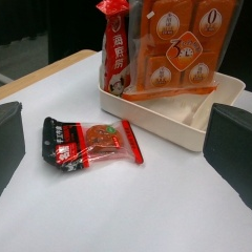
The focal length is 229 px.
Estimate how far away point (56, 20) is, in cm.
148.5
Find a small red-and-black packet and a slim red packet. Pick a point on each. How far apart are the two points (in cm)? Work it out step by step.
Small red-and-black packet: at (89, 144), depth ~ 35.5 cm
Slim red packet: at (114, 49), depth ~ 38.4 cm
Offset in the image plane ~ 16.2 cm
Depth offset = 38.4 - 35.5 = 2.9 cm
Straight-line distance = sqrt(offset in the image plane**2 + depth offset**2) = sqrt(16.2**2 + 2.9**2) = 16.5 cm
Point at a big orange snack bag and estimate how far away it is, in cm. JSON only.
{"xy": [179, 44], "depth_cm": 36.2}
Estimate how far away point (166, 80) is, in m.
0.385
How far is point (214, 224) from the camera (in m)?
0.285
